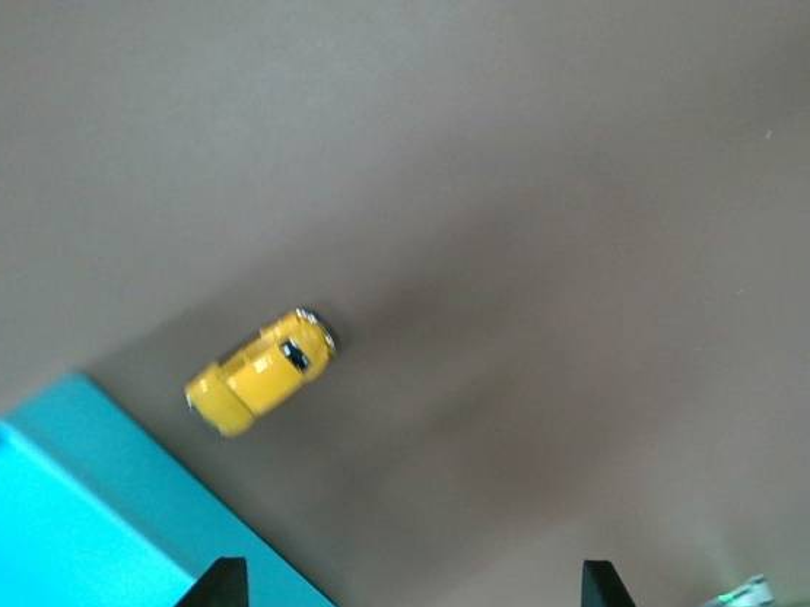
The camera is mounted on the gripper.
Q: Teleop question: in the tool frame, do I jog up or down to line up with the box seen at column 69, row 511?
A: In gripper coordinates, pointing straight at the box seen at column 69, row 511 requires the gripper to move down.
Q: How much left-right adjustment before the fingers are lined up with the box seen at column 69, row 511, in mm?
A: Seen from the wrist camera, the box seen at column 69, row 511 is offset from the fingertips by 280 mm left.
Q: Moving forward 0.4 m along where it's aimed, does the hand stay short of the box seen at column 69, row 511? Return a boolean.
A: False
